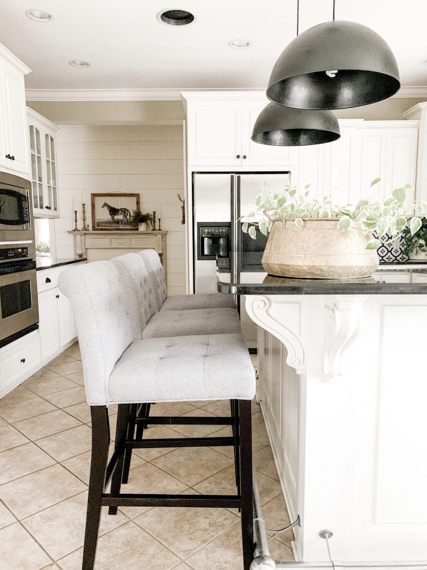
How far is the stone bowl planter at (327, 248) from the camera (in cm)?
124.6
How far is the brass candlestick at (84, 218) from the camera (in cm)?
544.1
